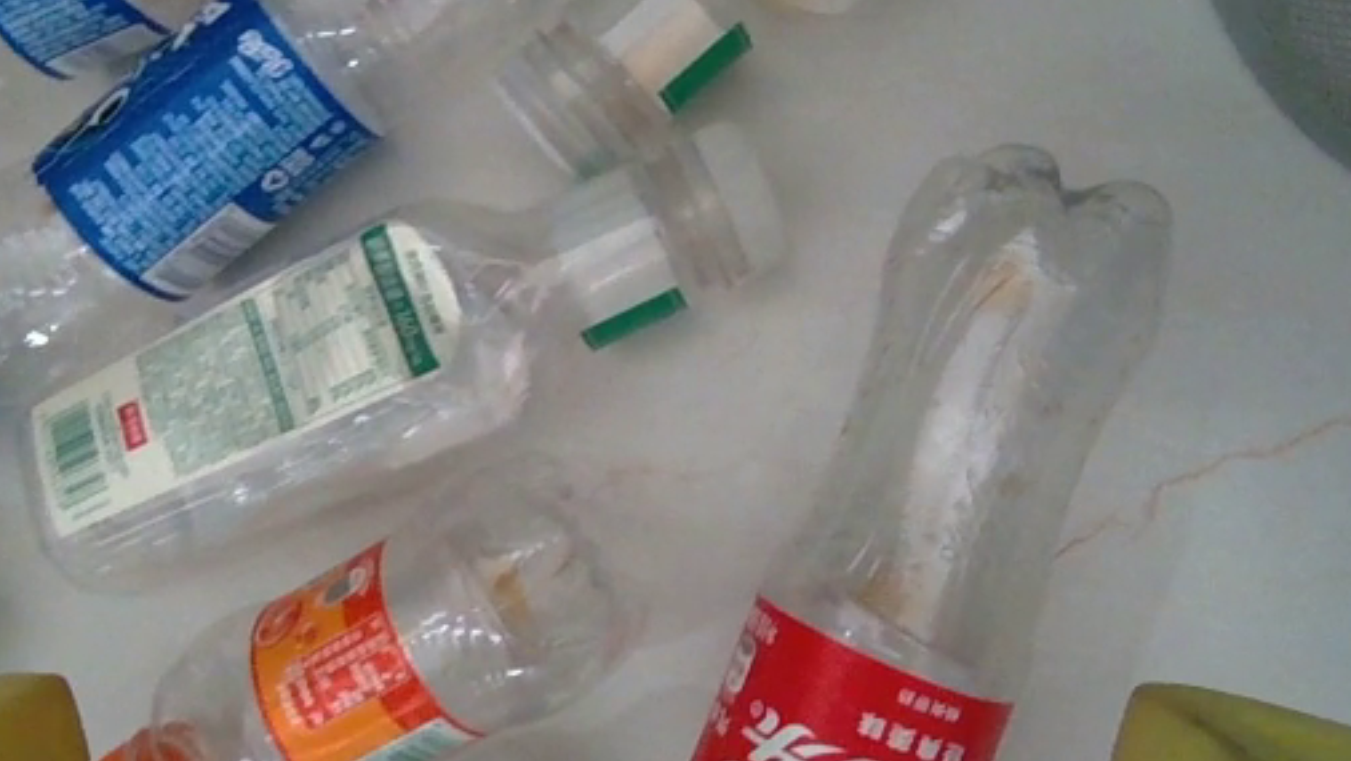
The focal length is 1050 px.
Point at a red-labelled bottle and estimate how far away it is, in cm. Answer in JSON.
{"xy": [911, 596], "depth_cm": 22.5}
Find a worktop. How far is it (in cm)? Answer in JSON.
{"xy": [1338, 436], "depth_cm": 25.7}
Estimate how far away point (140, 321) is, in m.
0.302
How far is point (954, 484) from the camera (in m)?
0.227
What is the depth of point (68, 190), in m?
0.273
